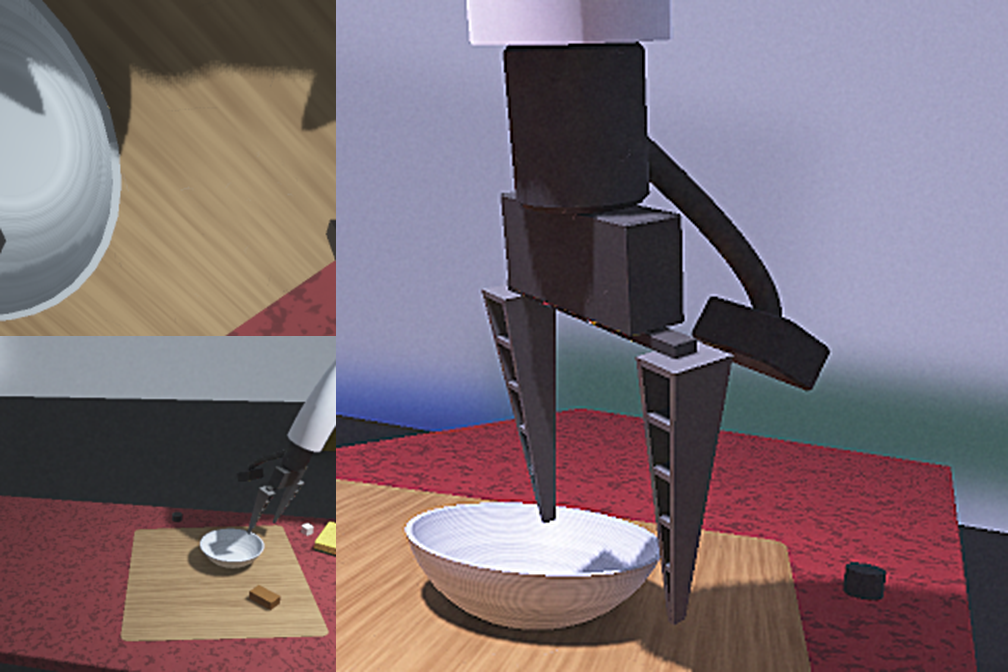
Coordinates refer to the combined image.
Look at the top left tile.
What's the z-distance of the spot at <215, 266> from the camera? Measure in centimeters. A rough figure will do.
It's roughly 17 cm from the lens.
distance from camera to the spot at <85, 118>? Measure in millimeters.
It's about 152 mm away.
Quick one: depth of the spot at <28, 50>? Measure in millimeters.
The depth is 153 mm.
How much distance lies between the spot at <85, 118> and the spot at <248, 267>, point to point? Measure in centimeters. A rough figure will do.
roughly 10 cm
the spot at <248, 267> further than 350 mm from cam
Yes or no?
No
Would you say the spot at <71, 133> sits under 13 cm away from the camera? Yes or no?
No
